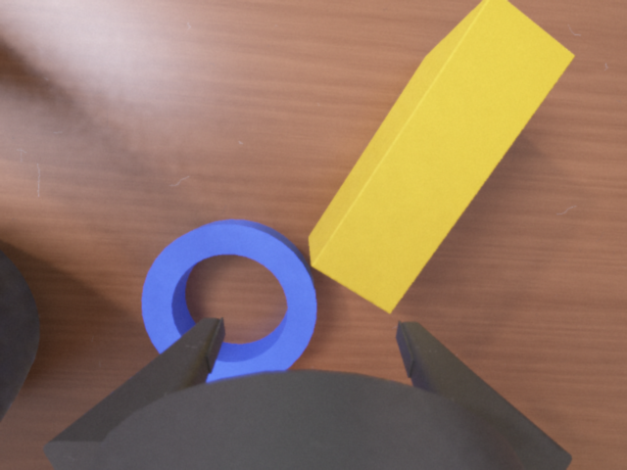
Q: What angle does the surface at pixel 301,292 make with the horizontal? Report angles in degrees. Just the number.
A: 0
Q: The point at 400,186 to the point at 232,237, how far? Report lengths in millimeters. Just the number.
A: 108
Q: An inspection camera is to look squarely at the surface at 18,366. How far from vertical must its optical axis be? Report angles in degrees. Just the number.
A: 70
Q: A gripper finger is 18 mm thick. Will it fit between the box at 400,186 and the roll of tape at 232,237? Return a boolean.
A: false
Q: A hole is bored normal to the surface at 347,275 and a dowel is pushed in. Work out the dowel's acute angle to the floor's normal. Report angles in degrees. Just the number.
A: 0
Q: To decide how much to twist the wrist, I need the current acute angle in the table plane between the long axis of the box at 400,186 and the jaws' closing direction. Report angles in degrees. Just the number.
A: 58
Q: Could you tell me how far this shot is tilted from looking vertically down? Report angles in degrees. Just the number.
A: 11
